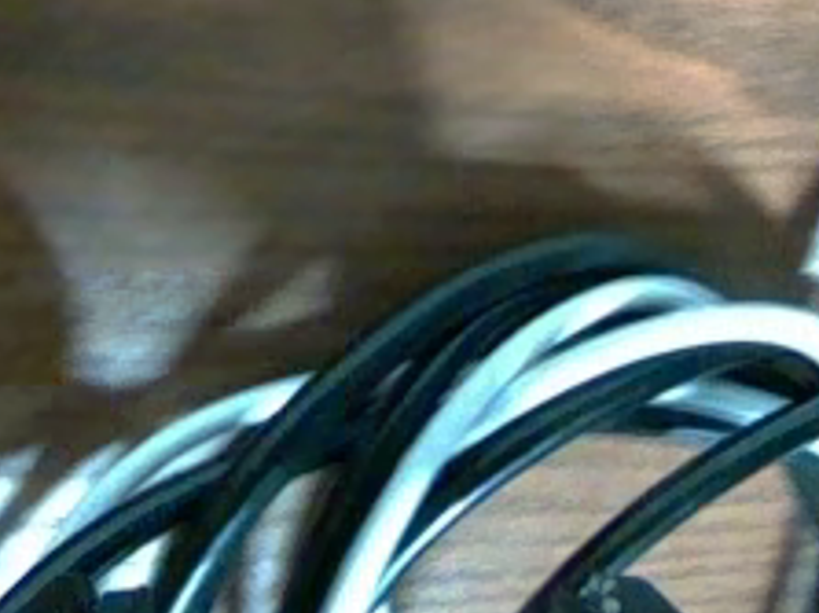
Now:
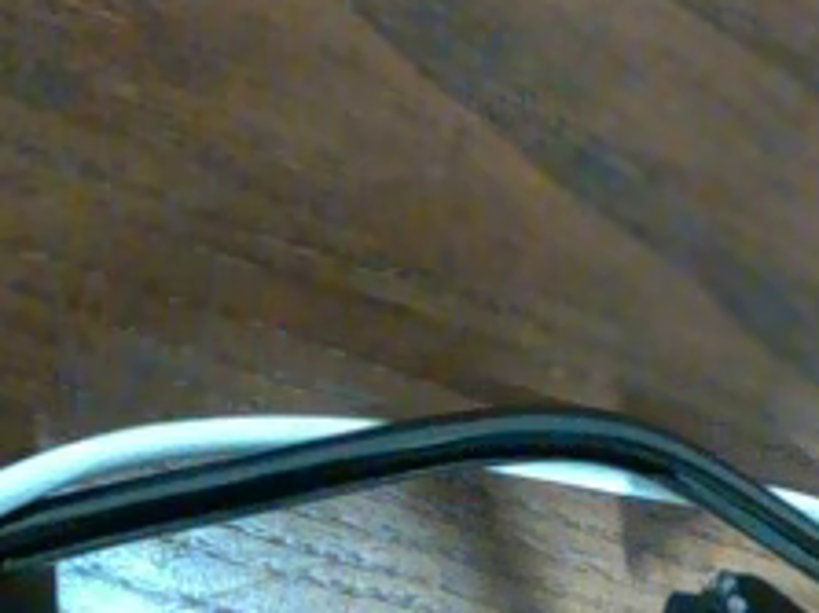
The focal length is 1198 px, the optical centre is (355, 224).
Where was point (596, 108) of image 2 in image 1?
out of view
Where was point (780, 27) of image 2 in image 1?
out of view
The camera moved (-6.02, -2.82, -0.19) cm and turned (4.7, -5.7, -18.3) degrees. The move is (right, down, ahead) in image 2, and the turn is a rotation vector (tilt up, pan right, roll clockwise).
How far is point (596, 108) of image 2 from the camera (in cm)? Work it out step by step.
Match in image 1: out of view, so can't triangulate
Depth ≈ 9.5 cm
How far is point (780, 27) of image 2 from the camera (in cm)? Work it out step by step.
Match in image 1: out of view, so can't triangulate
Depth ≈ 9.7 cm
